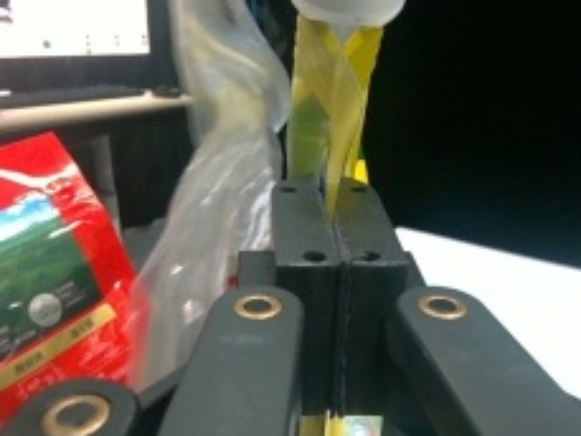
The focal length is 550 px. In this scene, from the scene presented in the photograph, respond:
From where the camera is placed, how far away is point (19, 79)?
1.55m

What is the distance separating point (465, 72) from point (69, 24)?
1.18 meters

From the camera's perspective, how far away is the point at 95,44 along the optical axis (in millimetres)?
1657

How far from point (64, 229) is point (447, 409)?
22.8cm

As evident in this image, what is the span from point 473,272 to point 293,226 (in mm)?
592

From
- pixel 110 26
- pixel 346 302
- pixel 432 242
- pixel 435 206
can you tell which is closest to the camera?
pixel 346 302

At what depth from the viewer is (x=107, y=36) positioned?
1.68 metres

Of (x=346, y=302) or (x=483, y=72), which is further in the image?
(x=483, y=72)

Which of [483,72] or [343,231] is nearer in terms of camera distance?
[343,231]

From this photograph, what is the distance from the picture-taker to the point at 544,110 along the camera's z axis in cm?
84.5

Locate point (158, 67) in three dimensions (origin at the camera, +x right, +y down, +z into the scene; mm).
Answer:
(-437, -497, 1843)

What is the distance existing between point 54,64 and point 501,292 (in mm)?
1463

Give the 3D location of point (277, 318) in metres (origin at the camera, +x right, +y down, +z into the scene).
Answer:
(-0.002, 0.014, 0.074)

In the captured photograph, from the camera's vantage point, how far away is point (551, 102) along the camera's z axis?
2.740 feet

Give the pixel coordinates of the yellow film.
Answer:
[331,82]

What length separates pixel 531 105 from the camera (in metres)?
0.86

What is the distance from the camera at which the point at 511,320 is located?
1.761ft

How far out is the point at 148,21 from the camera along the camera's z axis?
175.5 centimetres
